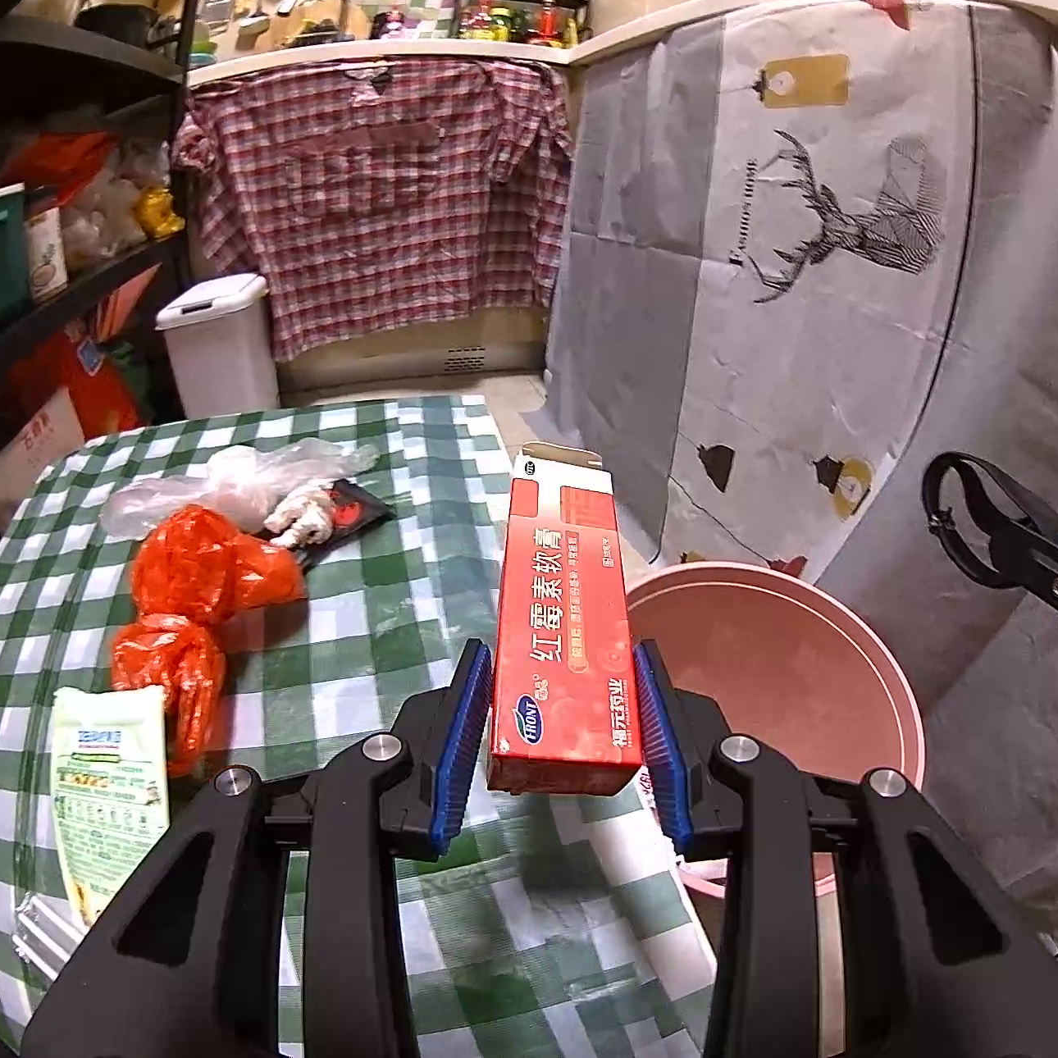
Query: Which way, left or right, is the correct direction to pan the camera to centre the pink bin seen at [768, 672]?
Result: Right
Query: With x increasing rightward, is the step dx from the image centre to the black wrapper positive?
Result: No
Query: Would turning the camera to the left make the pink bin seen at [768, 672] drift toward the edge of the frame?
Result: Yes
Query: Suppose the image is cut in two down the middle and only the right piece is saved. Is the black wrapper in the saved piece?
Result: No
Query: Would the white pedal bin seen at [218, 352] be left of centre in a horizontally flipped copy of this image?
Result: No
